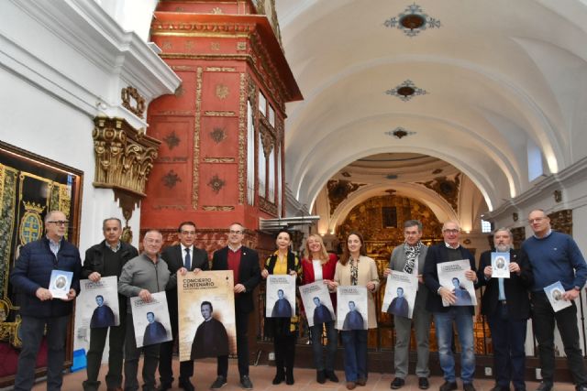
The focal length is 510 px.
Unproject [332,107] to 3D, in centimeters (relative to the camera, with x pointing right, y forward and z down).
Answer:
(118, 1543, -266)

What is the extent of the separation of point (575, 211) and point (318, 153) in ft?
28.2

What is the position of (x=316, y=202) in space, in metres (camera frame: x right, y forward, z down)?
(1.18, 25.77, 0.37)

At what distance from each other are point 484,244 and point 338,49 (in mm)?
16448

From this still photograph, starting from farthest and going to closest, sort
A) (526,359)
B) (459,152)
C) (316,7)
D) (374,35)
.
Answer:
(459,152), (374,35), (316,7), (526,359)

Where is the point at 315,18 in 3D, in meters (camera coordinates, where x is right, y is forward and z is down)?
(0.43, 10.28, -3.56)

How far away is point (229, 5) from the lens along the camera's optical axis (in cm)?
784

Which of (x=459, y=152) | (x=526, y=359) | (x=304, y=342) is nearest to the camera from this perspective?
(x=526, y=359)

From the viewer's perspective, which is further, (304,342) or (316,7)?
(316,7)

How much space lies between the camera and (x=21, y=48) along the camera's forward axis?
15.9ft

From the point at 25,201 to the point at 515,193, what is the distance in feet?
49.0

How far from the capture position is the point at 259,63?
8.32m

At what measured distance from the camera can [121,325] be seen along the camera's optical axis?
15.0 ft

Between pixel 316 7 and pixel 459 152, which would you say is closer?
pixel 316 7

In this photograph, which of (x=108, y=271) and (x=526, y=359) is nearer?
(x=108, y=271)

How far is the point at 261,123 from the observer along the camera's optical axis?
27.6 feet

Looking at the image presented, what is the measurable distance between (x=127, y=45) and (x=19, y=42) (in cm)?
166

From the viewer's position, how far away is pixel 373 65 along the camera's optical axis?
44.0 feet

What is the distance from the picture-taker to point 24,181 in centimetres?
496

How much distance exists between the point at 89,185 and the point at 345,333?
3527 mm

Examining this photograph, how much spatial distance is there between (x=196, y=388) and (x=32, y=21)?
155 inches

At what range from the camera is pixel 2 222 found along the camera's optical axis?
466cm

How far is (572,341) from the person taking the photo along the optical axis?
4.51 meters
